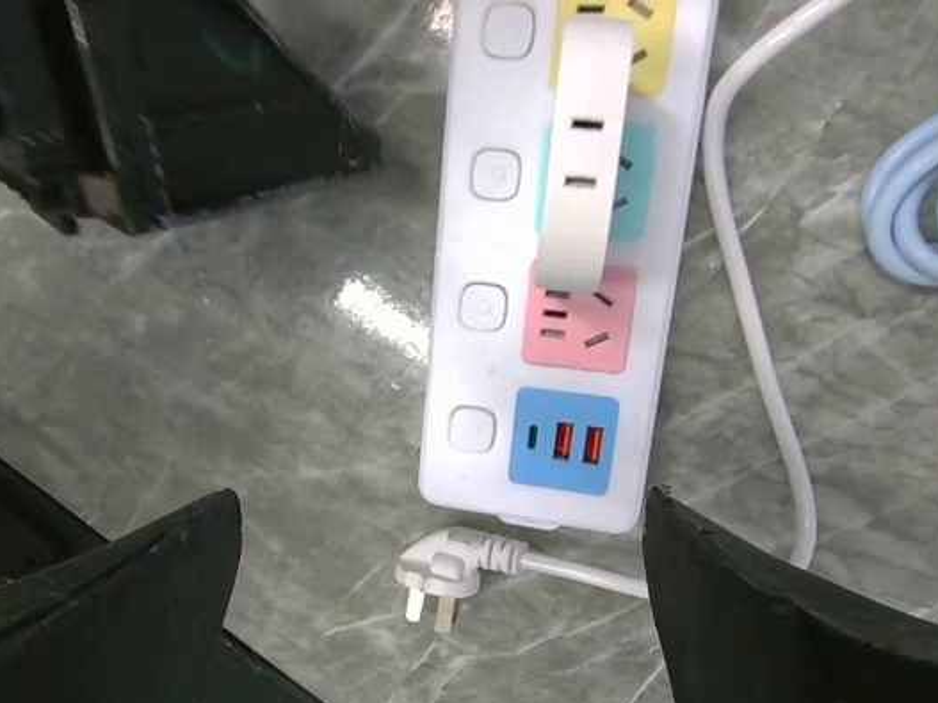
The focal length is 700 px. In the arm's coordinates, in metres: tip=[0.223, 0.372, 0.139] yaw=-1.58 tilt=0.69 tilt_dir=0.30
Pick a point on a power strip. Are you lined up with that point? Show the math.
Power strip: at (488, 365)
Spot straight below the gripper: (518, 419)
Gap right in the picture ≈ -0.010 m
Gap up in the picture ≈ 0.018 m
Picture right, in the arm's axes = (cos(yaw), sin(yaw)) = (cos(-1.58), sin(-1.58)) = (-0.009, -1.000)
Picture up, in the arm's axes = (-sin(yaw), cos(yaw)) = (1.000, -0.009)
Move = gap right * picture right + gap up * picture up = -0.010 * (-0.009, -1.000) + 0.018 * (1.000, -0.009) = (0.018, 0.010) m
Target = tip + move = (0.223, 0.372) + (0.018, 0.010) = (0.241, 0.382) m
Distance to move = sqrt(0.018^2 + 0.010^2) = 0.021 m
Lined up (within 0.02 m)? 0.021 >= 0.02, so no
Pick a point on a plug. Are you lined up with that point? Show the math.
Plug: at (591, 169)
Spot straight below the gripper: (518, 419)
Gap right in the picture ≈ 0.026 m
Gap up in the picture ≈ 0.072 m
Picture right, in the arm's axes = (cos(yaw), sin(yaw)) = (cos(-1.58), sin(-1.58)) = (-0.009, -1.000)
Picture up, in the arm's axes = (-sin(yaw), cos(yaw)) = (1.000, -0.009)
Move = gap right * picture right + gap up * picture up = 0.026 * (-0.009, -1.000) + 0.072 * (1.000, -0.009) = (0.072, -0.027) m
Target = tip + move = (0.223, 0.372) + (0.072, -0.027) = (0.295, 0.345) m
Distance to move = sqrt(0.072^2 + (-0.027)^2) = 0.077 m
Lined up (within 0.02 m)? 0.077 >= 0.02, so no
